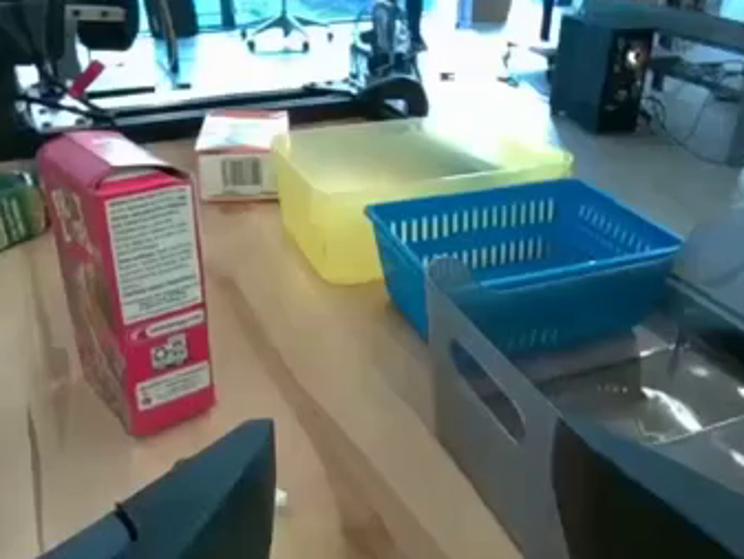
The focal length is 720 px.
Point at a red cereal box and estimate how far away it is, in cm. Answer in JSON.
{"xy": [118, 195], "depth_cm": 27.8}
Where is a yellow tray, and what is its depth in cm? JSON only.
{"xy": [349, 169], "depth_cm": 53.5}
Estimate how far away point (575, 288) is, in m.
0.360
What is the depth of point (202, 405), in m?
0.347
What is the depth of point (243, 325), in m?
0.423
